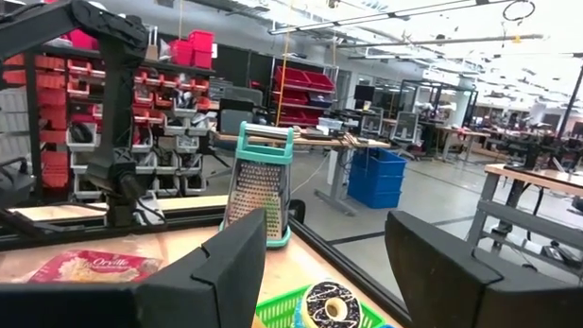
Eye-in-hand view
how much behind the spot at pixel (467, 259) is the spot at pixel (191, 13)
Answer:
4.86 m
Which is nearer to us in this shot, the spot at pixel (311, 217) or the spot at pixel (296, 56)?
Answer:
the spot at pixel (311, 217)
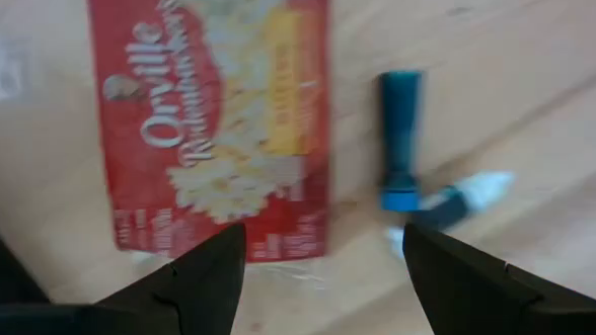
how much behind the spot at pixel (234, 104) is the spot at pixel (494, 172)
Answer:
0.03 m
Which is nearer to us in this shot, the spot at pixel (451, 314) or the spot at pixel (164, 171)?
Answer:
the spot at pixel (451, 314)
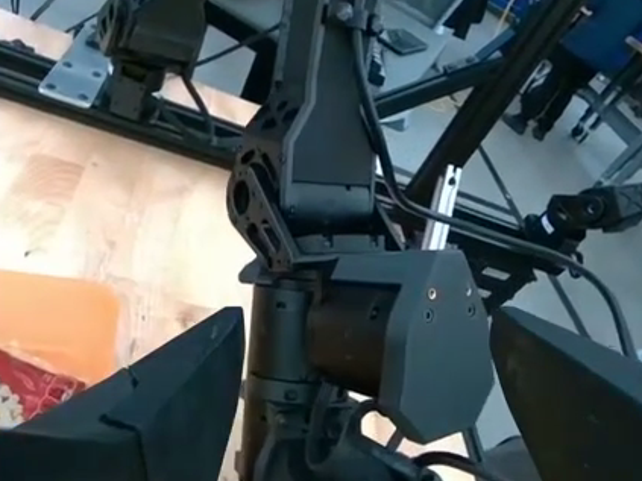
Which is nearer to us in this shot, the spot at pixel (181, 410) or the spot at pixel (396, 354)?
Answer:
the spot at pixel (181, 410)
